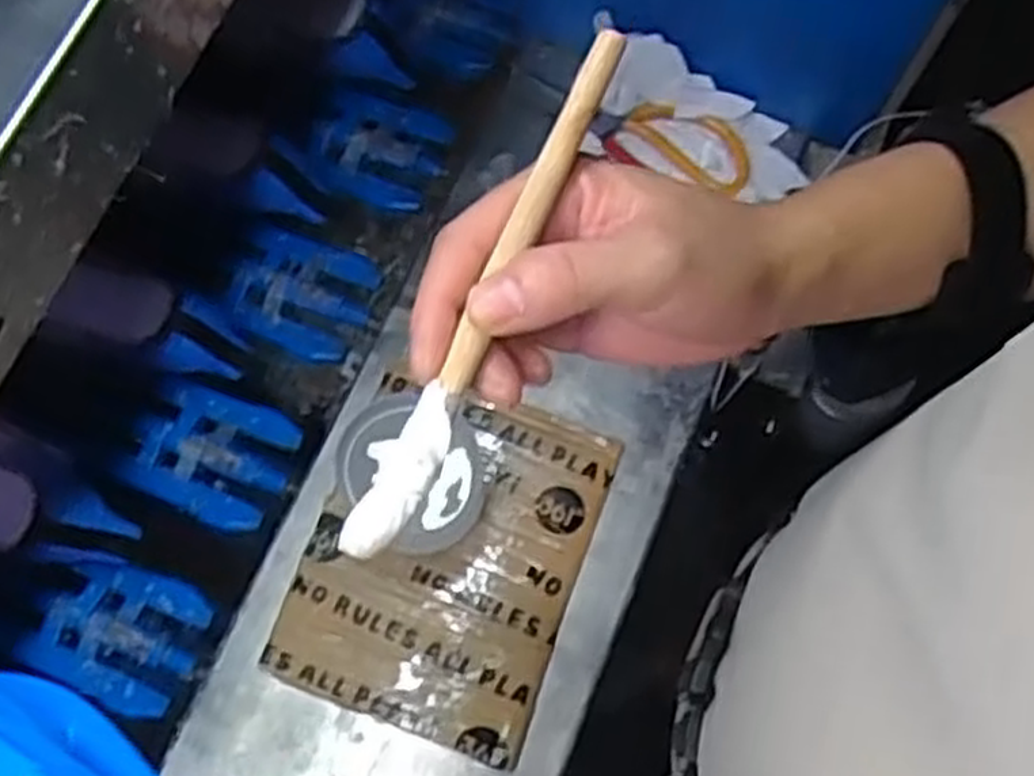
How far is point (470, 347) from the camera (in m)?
0.318
